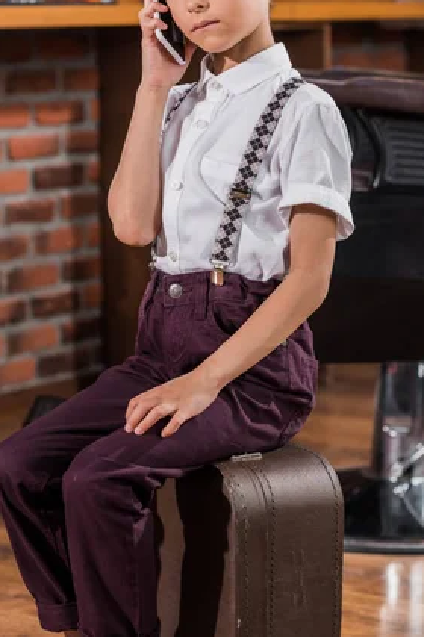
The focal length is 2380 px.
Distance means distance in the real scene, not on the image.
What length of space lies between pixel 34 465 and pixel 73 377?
10.4 ft

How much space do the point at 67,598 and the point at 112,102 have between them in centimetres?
305

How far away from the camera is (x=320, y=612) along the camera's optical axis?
2853 millimetres

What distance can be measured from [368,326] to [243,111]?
1150mm

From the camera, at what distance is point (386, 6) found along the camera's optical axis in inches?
242

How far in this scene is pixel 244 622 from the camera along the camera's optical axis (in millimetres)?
2758

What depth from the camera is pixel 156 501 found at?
115 inches

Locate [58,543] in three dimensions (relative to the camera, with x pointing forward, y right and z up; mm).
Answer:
(2841, -184, -270)

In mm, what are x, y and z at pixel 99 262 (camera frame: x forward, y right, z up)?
(5981, -283, 141)

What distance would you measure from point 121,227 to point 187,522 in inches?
14.9

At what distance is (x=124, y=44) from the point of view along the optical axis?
565 centimetres

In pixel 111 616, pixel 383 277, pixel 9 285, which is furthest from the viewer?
pixel 9 285

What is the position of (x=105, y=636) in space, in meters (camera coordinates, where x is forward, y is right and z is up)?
(2.71, -0.12, -0.36)

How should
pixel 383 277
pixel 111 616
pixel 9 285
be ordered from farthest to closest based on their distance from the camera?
pixel 9 285 → pixel 383 277 → pixel 111 616

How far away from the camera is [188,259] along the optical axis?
2.84 meters

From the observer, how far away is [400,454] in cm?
440

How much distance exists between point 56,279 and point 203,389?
3149 mm

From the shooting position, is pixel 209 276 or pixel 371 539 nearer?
pixel 209 276

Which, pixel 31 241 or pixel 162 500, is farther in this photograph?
pixel 31 241

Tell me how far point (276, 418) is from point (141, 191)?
327 mm

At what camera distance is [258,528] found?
2.75 m

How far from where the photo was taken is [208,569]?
2.80 metres
